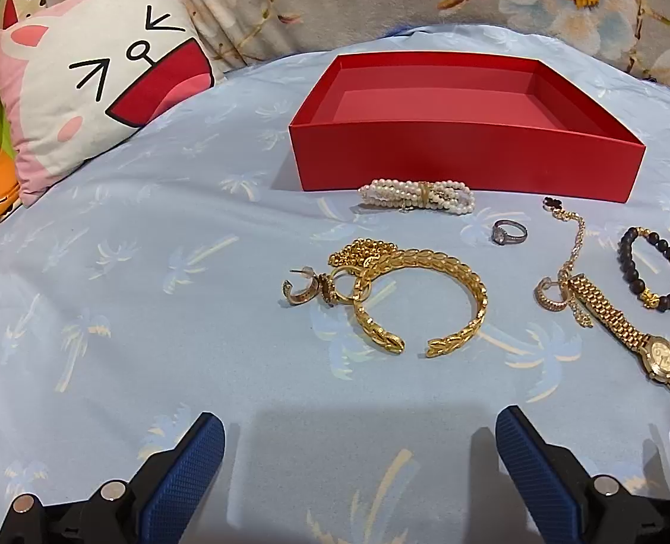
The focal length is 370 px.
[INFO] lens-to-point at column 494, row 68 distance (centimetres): 35.7
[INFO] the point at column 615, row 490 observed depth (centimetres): 5.3
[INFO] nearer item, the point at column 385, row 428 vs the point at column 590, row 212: point at column 385, row 428
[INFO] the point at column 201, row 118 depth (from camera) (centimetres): 42.7
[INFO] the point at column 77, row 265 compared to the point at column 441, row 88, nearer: point at column 77, row 265
